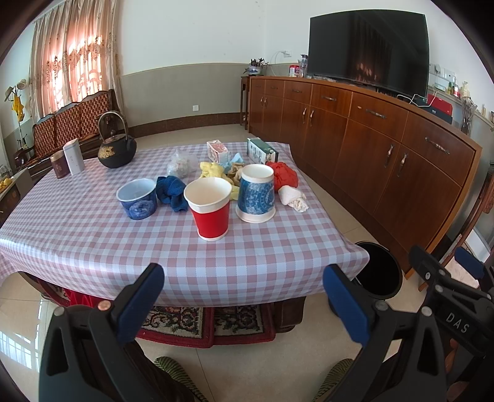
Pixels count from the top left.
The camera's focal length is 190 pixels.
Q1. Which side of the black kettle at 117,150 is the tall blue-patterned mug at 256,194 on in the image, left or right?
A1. right

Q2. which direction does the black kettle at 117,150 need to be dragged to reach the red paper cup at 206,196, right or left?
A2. right

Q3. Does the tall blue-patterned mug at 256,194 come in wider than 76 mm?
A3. nope

